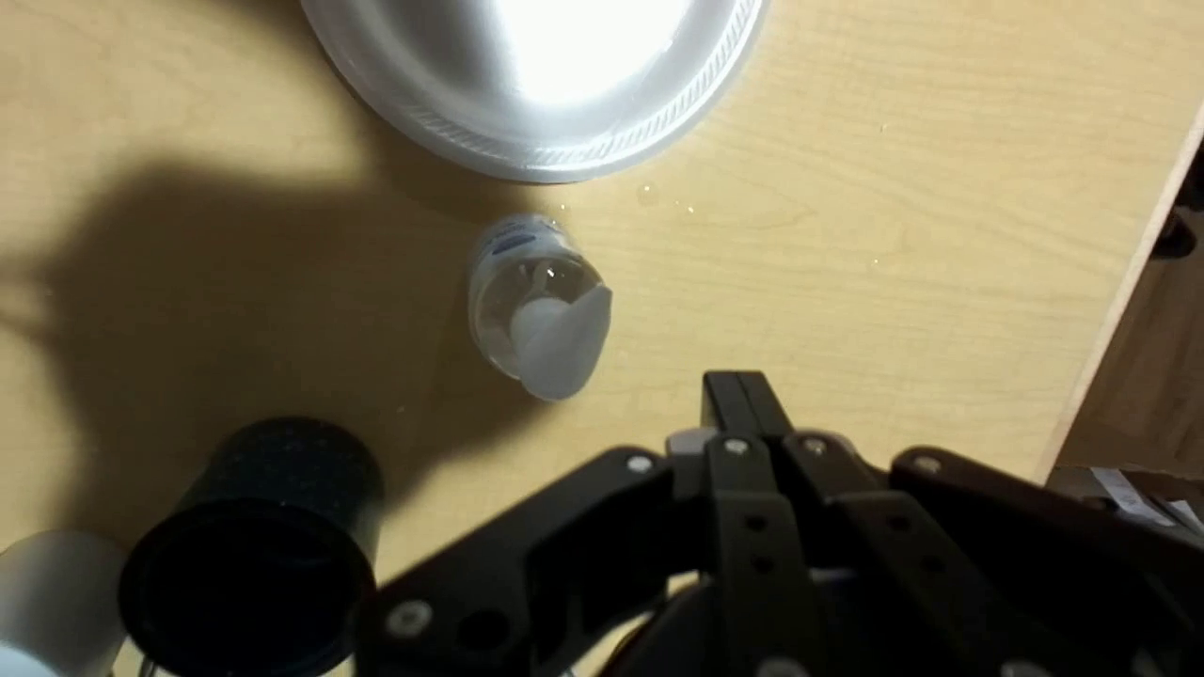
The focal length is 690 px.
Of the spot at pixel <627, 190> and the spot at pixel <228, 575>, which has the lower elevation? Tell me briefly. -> It's the spot at pixel <627, 190>.
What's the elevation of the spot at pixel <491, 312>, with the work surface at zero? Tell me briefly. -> It's 0.105 m up.
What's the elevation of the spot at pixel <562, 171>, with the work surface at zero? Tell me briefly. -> Its height is 0.017 m.
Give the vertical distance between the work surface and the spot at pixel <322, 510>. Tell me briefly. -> Its height is 0.082 m.
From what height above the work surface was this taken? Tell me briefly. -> It's 0.361 m up.
